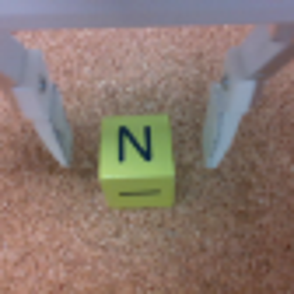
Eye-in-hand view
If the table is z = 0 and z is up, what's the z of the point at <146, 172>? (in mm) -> approx. 36 mm
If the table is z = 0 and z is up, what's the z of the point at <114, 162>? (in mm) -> approx. 37 mm
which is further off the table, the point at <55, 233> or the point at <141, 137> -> the point at <141, 137>
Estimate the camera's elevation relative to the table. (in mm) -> approx. 180 mm
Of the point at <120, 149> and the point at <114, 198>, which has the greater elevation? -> the point at <120, 149>
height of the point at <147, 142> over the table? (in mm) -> approx. 37 mm
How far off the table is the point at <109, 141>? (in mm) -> approx. 37 mm
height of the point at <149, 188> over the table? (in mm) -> approx. 24 mm
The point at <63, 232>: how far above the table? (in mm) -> approx. 0 mm
